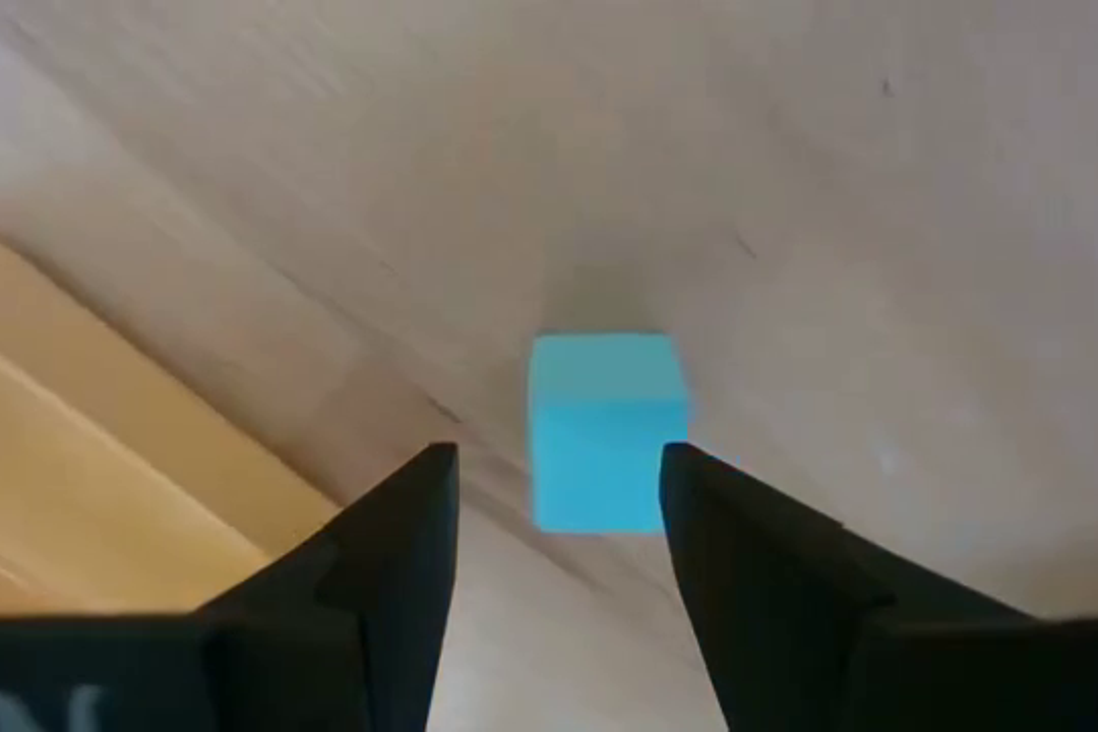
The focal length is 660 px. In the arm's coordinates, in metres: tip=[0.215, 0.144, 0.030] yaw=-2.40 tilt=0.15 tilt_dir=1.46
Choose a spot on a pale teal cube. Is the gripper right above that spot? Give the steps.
Pale teal cube: at (606, 432)
Going straight down, the gripper lands at: (570, 446)
Error right in the image ≈ 0.006 m
Error up in the image ≈ 0.002 m
Image right, in the arm's axes = (cos(yaw), sin(yaw)) = (cos(-2.40), sin(-2.40)) = (-0.737, -0.675)
Image up, in the arm's axes = (-sin(yaw), cos(yaw)) = (0.675, -0.737)
Move = error right * image right + error up * image up = 0.006 * (-0.737, -0.675) + 0.002 * (0.675, -0.737) = (-0.003, -0.006) m
Goal = tip + move = (0.215, 0.144) + (-0.003, -0.006) = (0.212, 0.138) m
Length of the move = sqrt((-0.003)^2 + (-0.006)^2) = 0.007 m
Lined up (within 0.02 m)? 0.007 < 0.02, so yes
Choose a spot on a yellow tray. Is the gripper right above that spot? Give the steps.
Yellow tray: at (41, 468)
Going straight down, the gripper lands at: (570, 446)
Error right in the image ≈ -0.134 m
Error up in the image ≈ -0.034 m
Image right, in the arm's axes = (cos(yaw), sin(yaw)) = (cos(-2.40), sin(-2.40)) = (-0.737, -0.675)
Image up, in the arm's axes = (-sin(yaw), cos(yaw)) = (0.675, -0.737)
Move = error right * image right + error up * image up = -0.134 * (-0.737, -0.675) + (-0.034) * (0.675, -0.737) = (0.076, 0.116) m
Goal = tip + move = (0.215, 0.144) + (0.076, 0.116) = (0.291, 0.260) m
Length of the move = sqrt(0.076^2 + 0.116^2) = 0.139 m
Lined up (within 0.02 m)? 0.139 >= 0.02, so no
